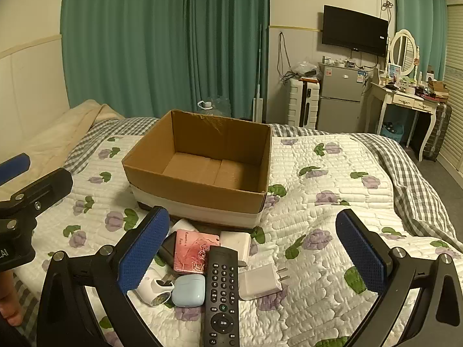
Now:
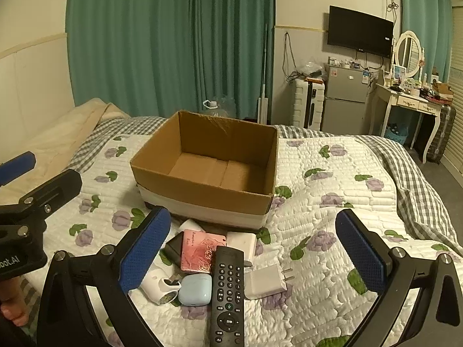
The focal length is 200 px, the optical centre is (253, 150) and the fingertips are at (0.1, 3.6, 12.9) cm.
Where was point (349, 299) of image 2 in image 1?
[346, 299]
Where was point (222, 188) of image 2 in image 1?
[215, 186]
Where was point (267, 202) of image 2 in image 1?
[260, 200]
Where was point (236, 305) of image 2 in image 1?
[230, 306]
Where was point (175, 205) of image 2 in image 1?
[168, 205]
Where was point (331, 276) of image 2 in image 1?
[327, 275]
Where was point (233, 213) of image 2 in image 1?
[227, 212]
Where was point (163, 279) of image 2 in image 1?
[155, 279]
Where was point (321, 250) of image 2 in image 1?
[317, 248]
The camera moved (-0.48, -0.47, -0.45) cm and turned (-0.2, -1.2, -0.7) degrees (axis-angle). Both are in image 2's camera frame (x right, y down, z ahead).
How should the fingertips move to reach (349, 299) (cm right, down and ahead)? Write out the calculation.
Match in image 1: (346, 299)
Lens distortion: too large to triangulate
Estimated depth ~ 14.5 cm
Right of the camera ~ 9.9 cm
Down from the camera ~ 15.3 cm
Offset = (right, down, depth) - fingertips = (9.9, 15.3, 14.5) - (0.1, 3.6, 12.9) = (9.8, 11.7, 1.6) cm
Between the fingers? no
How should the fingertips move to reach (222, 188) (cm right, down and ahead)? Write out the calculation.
Match in image 1: (215, 186)
Lens distortion: small
Corrected for the turn = (215, 186) rotated by (0.2, 1.2, 0.7) degrees = (219, 185)
Shift in x = 219 - 222 = -3 px, too small to triangulate
Estimated depth ~ 25.3 cm
Right of the camera = (x - centre x) * depth / focal length = (222 - 253) * 25.3 / 200 = -3.9 cm
Down from the camera = (y - centre y) * depth / focal length = (188 - 150) * 25.3 / 200 = 4.8 cm
Offset = (right, down, depth) - fingertips = (-3.9, 4.8, 25.3) - (0.1, 3.6, 12.9) = (-4.0, 1.2, 12.4) cm
Between the fingers? no
